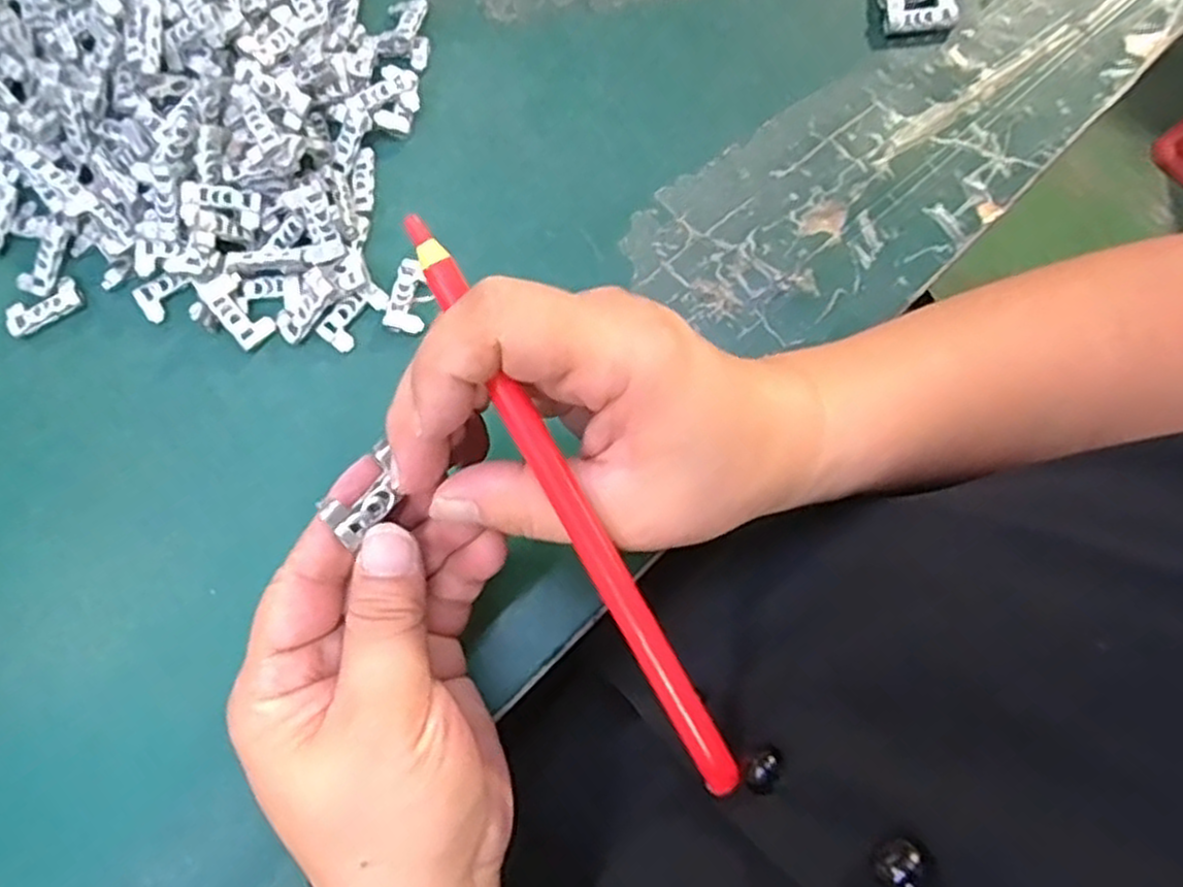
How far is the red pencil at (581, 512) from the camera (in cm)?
19.8
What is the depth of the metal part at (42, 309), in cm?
32.2
